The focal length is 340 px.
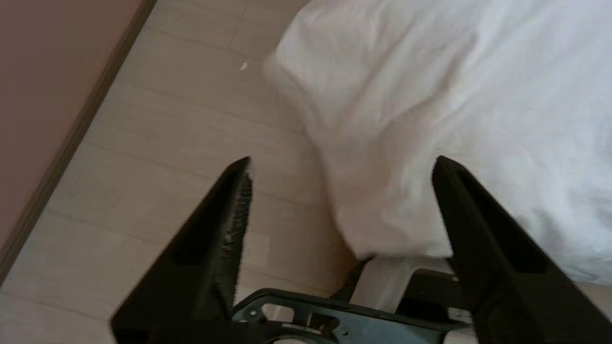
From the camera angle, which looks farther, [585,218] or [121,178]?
[121,178]

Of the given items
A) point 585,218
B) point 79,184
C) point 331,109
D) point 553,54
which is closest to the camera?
point 553,54

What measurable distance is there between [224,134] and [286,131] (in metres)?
0.172

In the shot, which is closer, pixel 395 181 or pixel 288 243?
pixel 395 181

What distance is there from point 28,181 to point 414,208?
885 millimetres

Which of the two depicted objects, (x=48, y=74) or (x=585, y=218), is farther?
(x=48, y=74)

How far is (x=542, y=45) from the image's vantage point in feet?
1.229

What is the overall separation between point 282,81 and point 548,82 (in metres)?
0.402

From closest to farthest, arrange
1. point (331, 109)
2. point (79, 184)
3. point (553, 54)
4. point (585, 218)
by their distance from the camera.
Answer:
1. point (553, 54)
2. point (585, 218)
3. point (331, 109)
4. point (79, 184)

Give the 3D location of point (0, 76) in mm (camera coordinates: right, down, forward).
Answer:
(-603, -188, 673)

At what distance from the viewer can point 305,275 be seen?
892 mm

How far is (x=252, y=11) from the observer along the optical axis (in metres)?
1.089

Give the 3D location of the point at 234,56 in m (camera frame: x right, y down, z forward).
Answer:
(-0.214, -0.350, 1.024)

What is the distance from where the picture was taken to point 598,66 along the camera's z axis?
368mm

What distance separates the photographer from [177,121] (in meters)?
0.948

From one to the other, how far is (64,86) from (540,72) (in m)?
0.983

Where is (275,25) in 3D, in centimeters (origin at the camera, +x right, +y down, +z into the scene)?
(-9.4, -46.9, 108.0)

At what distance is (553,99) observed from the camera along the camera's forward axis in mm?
383

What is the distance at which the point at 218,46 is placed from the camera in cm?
103.1

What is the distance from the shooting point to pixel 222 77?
3.275 ft

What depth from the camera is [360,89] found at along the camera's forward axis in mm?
511

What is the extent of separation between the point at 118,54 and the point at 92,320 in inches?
28.61

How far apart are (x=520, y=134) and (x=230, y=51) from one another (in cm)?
86.1
